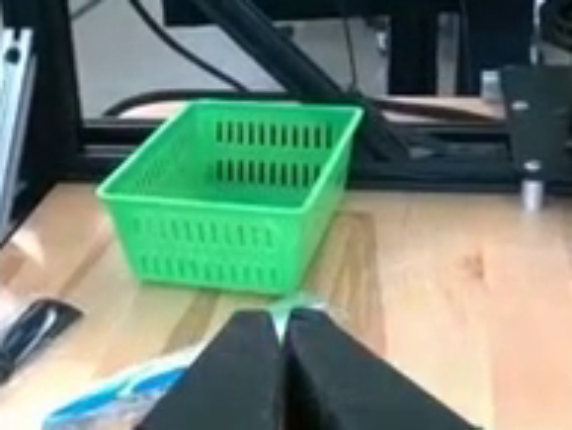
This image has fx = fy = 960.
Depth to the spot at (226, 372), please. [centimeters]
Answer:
8.6
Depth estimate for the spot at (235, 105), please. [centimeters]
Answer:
60.8
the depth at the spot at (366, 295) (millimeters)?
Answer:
505
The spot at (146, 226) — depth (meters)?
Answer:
0.496
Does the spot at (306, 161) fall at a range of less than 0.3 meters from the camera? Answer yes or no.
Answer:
No.
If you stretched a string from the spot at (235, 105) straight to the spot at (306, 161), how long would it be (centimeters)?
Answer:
5.7
